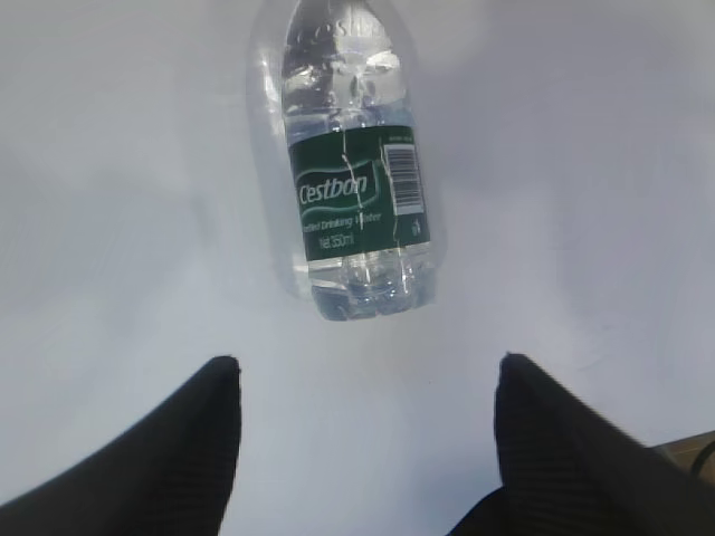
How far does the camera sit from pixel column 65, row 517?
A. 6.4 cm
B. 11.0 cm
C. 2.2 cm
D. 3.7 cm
A. 6.4 cm
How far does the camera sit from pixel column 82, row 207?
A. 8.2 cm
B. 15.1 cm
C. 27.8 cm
C. 27.8 cm
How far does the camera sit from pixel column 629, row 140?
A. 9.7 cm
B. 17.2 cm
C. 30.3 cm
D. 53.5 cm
C. 30.3 cm
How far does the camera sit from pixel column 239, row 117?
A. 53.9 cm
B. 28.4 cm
B. 28.4 cm
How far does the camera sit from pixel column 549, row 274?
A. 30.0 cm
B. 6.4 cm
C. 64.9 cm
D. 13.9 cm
A. 30.0 cm
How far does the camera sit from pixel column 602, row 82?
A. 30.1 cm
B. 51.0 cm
A. 30.1 cm
